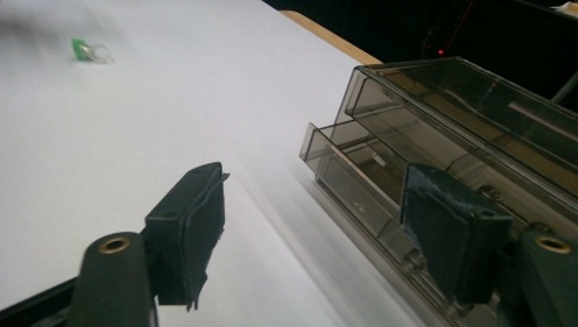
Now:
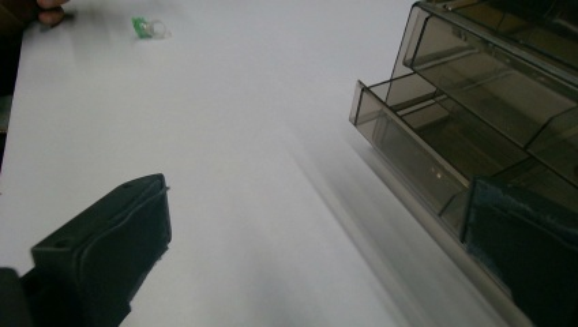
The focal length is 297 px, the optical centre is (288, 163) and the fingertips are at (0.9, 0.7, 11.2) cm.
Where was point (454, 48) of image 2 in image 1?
[383, 103]
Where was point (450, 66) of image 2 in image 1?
[380, 116]
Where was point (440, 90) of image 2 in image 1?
[373, 134]
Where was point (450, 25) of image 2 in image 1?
[381, 86]
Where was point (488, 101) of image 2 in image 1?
[408, 145]
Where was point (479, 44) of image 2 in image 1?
[401, 102]
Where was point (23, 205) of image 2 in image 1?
out of view
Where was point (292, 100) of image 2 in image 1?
[242, 136]
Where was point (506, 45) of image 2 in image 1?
[418, 104]
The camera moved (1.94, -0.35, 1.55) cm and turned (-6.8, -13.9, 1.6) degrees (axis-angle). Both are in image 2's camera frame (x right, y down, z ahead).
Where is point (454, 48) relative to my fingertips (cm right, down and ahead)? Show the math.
In image 1: (383, 103)
Lens distortion: small
Corrected for the turn = (383, 103) rotated by (6.8, 13.9, -1.6) degrees = (474, 51)
Shift in x = 474 - 454 = 20 px
Pixels from centre = 474 - 288 = 186 px
Depth = (focal length · move right - pixels from centre · move ahead) / shift = (297 · 1.94 - 186 · 1.55) / 20 = (576.18 - 288.3) / 20 = 287.88 / 20 = 14.4 cm
Right of the camera = (x - centre x) · depth / focal length = (454 - 288) · 14.4 / 297 = 8.0 cm
Down from the camera = (y - centre y) · depth / focal length = (48 - 163) · 14.4 / 297 = -5.6 cm
From the fingertips = (right, down, depth) - fingertips = (8.0, -5.6, 14.4) - (0.9, 0.7, 11.2) = (7.1, -6.3, 3.2) cm
Between the fingers? no
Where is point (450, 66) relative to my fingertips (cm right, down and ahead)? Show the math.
In image 1: (380, 116)
Lens distortion: small
Corrected for the turn = (380, 116) rotated by (6.8, 13.9, -1.6) degrees = (469, 67)
Shift in x = 469 - 450 = 19 px
Pixels from centre = 469 - 288 = 181 px
Depth = (focal length · move right - pixels from centre · move ahead) / shift = (297 · 1.94 - 181 · 1.55) / 19 = (576.18 - 280.55) / 19 = 295.63 / 19 = 15.6 cm
Right of the camera = (x - centre x) · depth / focal length = (450 - 288) · 15.6 / 297 = 8.5 cm
Down from the camera = (y - centre y) · depth / focal length = (66 - 163) · 15.6 / 297 = -5.1 cm
From the fingertips = (right, down, depth) - fingertips = (8.5, -5.1, 15.6) - (0.9, 0.7, 11.2) = (7.6, -5.8, 4.4) cm
Between the fingers? no
